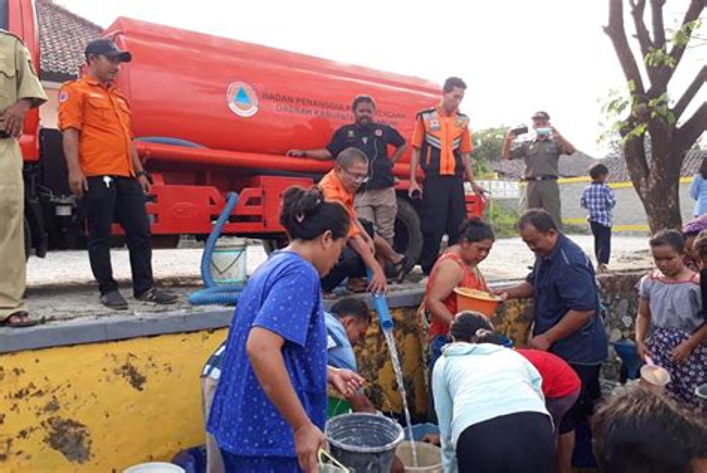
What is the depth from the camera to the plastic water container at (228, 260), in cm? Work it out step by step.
Edge pixels: (228, 237), (228, 283)
Actual span across the view ≈ 35.6 cm
Span in pixels = 283 − 237 = 46 px
Focal length ≈ 620 px
Depth = focal length × actual span / span in pixels = 620 × 35.6 / 46 = 479.8 cm
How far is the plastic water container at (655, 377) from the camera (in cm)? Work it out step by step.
Edge pixels: (640, 368), (668, 383)
Actual span across the view ≈ 18.2 cm
Span in pixels = √((668 − 640)² + (383 − 368)²) = 32 px
Depth = focal length × actual span / span in pixels = 620 × 18.2 / 32 = 352.6 cm
